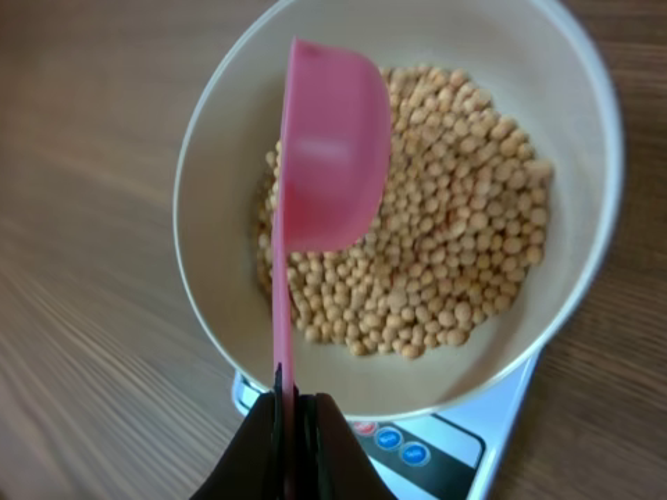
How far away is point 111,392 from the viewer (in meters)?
0.361

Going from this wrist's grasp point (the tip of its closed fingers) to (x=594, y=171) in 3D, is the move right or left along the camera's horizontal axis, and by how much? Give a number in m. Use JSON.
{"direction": "right", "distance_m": 0.086}

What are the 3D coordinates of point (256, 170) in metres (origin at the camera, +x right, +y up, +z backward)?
(-0.040, 0.041, -0.229)

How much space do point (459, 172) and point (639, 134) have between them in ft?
0.292

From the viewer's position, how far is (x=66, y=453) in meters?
0.382

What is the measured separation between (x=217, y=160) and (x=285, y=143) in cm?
9.9

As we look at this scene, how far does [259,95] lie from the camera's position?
0.210 meters

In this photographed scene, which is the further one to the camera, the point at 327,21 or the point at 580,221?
the point at 327,21

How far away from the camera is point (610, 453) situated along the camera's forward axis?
0.673 ft

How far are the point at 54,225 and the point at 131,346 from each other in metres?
0.167

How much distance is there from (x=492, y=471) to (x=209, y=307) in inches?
5.78

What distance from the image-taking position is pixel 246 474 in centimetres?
6.0

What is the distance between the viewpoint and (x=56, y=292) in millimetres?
413

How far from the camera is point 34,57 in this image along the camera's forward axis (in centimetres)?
48.1

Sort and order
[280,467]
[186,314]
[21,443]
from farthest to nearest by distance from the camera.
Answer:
[21,443] > [186,314] > [280,467]

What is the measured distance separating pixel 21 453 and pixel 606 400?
49.2 centimetres

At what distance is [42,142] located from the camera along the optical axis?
1.483 ft

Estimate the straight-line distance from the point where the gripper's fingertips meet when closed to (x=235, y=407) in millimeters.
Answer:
226

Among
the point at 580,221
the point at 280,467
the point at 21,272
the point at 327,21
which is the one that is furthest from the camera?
the point at 21,272

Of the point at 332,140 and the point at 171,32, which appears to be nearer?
the point at 332,140

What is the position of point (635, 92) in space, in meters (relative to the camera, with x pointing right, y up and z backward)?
(0.137, 0.072, -0.215)

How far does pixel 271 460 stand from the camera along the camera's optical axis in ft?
0.215

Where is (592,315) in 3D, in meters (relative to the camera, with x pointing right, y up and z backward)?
(0.117, -0.030, -0.213)

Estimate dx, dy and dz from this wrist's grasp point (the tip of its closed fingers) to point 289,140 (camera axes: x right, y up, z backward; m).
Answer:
(-0.004, 0.065, -0.029)

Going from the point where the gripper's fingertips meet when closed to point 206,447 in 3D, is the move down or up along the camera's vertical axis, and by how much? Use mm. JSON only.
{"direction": "down", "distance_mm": 104}

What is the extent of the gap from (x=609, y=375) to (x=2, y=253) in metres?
0.559

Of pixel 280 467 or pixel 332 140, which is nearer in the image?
pixel 280 467
